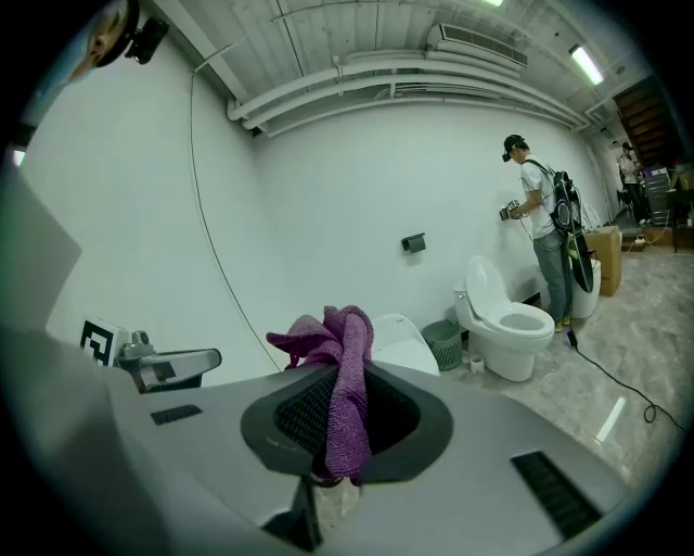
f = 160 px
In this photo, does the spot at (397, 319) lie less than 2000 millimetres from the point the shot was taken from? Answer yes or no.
yes
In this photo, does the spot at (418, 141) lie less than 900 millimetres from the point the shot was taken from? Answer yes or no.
no
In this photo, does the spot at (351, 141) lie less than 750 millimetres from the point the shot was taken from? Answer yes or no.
no
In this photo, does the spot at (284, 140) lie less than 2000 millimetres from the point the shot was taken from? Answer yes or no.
yes
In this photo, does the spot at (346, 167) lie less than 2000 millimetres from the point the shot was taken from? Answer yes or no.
yes
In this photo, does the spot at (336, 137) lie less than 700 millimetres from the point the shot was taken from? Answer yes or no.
no
